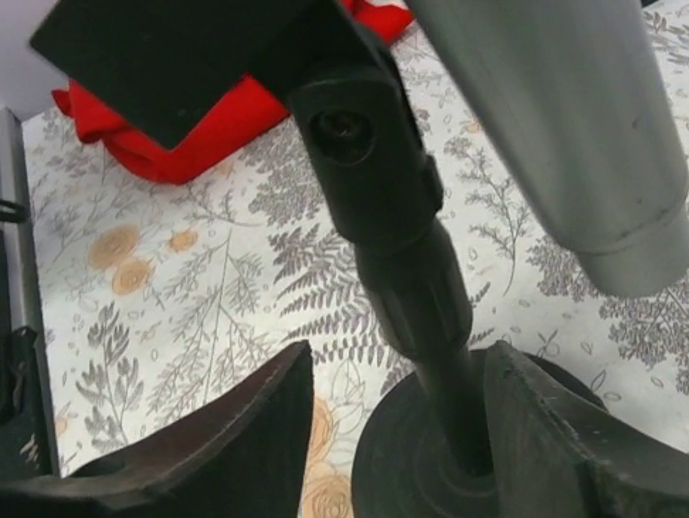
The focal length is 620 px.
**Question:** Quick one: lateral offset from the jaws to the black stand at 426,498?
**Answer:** right by 1.1 cm

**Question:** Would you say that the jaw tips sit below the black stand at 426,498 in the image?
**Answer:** no

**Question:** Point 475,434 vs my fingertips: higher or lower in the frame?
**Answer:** lower

